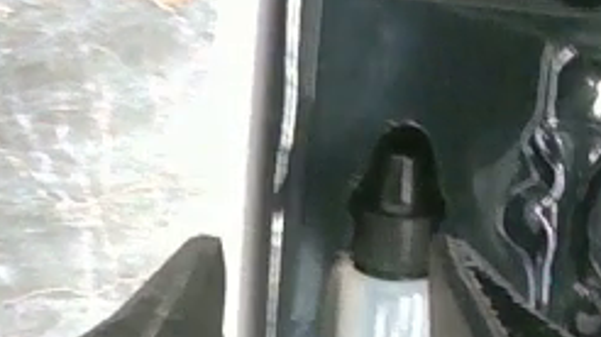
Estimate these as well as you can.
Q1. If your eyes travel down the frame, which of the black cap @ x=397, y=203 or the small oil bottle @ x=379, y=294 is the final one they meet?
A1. The small oil bottle

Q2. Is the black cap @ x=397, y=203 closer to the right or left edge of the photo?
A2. Right

